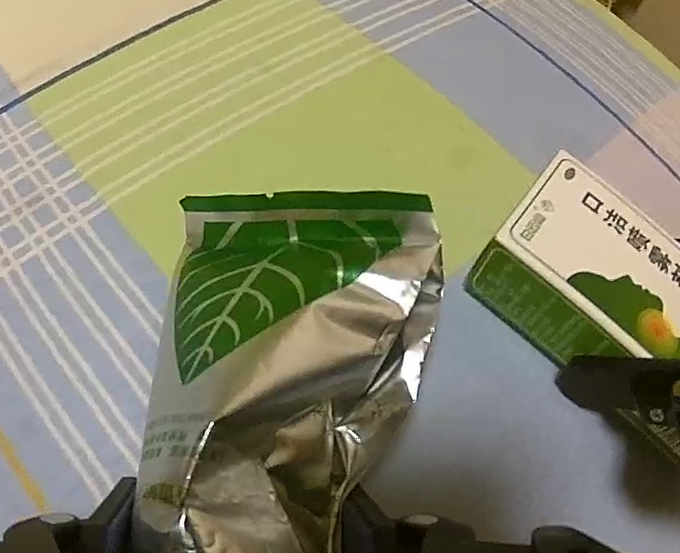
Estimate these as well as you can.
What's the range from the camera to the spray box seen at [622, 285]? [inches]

Around 7.4 in

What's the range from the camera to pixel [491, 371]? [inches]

Around 8.0 in

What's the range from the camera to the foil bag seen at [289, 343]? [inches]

Around 5.0 in

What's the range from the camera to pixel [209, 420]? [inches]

Around 4.6 in

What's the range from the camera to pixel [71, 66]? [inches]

Around 9.6 in

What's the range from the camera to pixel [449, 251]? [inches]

Around 8.8 in

